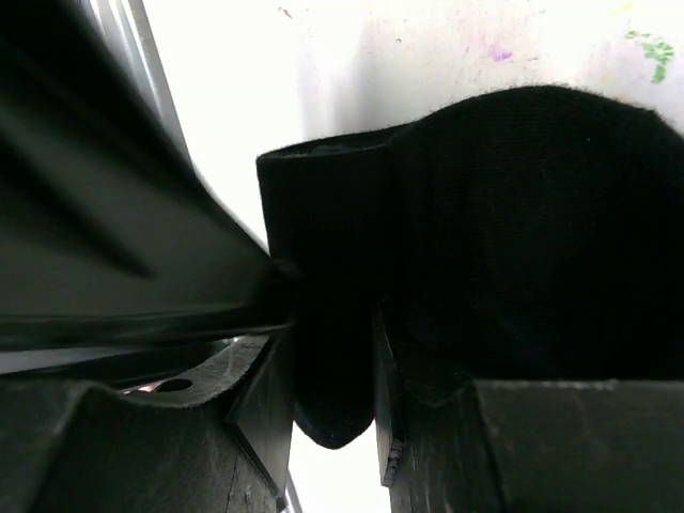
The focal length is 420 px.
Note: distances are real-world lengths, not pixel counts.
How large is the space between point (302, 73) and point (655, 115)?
103mm

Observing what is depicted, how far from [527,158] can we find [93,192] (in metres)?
0.083

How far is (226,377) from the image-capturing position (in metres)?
0.080

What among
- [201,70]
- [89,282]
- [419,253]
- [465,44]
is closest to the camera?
[89,282]

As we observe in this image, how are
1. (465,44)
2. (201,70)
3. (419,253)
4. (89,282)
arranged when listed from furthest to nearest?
(201,70)
(419,253)
(465,44)
(89,282)

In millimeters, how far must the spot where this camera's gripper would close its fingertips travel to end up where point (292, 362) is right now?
38

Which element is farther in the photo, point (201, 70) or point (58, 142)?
point (201, 70)

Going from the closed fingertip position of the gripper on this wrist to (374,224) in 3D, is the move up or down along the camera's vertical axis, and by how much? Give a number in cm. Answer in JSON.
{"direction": "up", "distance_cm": 2.7}

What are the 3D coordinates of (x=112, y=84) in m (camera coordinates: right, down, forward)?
(-0.039, -0.028, 0.068)

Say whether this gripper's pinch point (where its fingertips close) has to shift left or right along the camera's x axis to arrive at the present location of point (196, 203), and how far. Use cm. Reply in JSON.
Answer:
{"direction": "left", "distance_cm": 2.5}

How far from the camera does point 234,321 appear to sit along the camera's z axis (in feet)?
0.254

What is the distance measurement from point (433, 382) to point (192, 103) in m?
0.188

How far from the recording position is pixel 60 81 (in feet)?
0.216

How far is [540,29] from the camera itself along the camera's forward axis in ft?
0.279

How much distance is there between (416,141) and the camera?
0.358ft

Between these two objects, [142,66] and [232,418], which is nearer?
[232,418]

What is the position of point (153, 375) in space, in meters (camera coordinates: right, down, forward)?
(-0.047, 0.029, 0.099)

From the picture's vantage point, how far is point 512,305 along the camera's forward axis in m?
0.102

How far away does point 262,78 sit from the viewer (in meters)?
0.159

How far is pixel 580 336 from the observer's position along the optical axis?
9.5cm

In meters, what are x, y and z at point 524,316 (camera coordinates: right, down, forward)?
(0.042, 0.015, 0.102)

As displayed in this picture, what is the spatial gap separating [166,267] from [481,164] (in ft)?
0.230

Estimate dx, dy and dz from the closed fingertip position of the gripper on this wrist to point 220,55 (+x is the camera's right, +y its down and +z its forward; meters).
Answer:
(-0.048, -0.101, 0.023)

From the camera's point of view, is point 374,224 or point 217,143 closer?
point 374,224

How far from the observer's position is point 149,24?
0.206 m

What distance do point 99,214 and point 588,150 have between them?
8.9 cm
